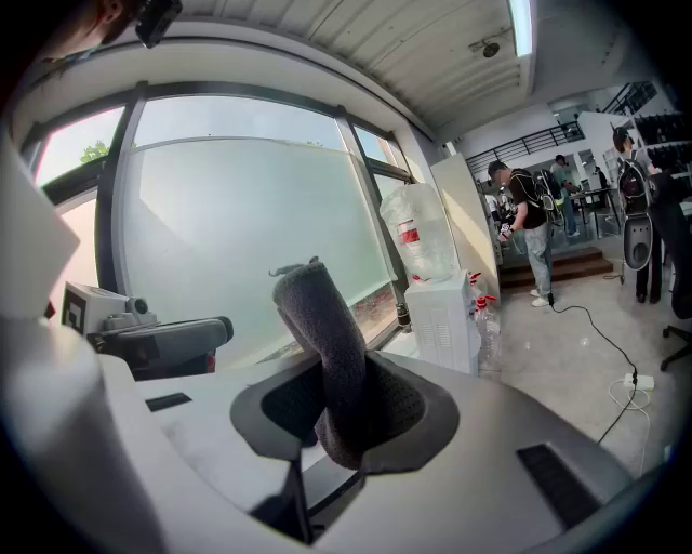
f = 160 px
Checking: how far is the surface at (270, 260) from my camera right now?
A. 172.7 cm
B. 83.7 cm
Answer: B.
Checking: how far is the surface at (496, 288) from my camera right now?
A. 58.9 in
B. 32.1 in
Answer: A.
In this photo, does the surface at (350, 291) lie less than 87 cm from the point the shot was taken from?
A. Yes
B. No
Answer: B.
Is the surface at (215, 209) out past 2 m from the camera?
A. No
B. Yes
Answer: A.
